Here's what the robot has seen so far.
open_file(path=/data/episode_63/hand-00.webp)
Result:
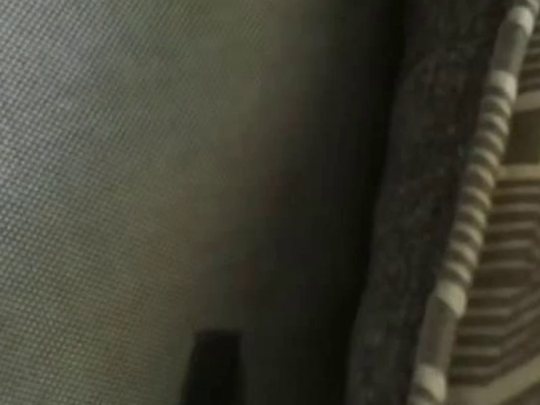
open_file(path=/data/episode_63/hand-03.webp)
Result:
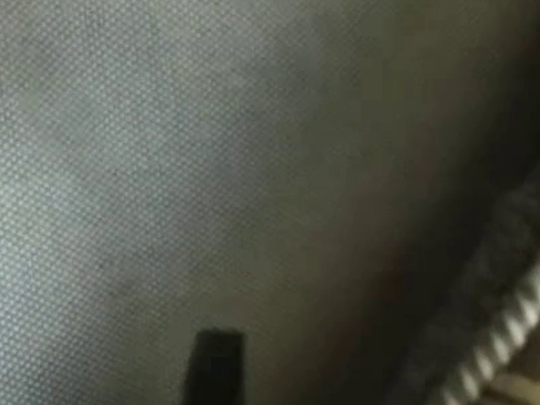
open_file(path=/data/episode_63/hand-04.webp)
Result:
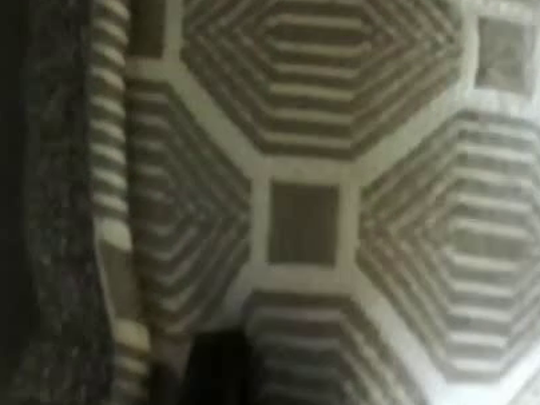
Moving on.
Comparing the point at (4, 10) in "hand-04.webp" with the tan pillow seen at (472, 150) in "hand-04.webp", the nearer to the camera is the tan pillow seen at (472, 150) in "hand-04.webp".
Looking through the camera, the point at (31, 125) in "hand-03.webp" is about twenty centimetres away.
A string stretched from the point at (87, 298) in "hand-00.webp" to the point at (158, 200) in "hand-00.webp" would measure three centimetres.
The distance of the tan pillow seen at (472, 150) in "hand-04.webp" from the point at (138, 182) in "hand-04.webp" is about six centimetres.
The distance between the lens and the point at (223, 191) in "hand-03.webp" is twenty-two centimetres.
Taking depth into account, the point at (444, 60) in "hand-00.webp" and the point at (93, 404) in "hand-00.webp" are eleven centimetres apart.
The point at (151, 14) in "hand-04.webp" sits sixteen centimetres from the camera.
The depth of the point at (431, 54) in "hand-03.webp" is twenty-four centimetres.
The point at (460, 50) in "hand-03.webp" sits twenty-five centimetres from the camera.
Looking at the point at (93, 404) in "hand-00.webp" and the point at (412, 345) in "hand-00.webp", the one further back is the point at (93, 404) in "hand-00.webp".
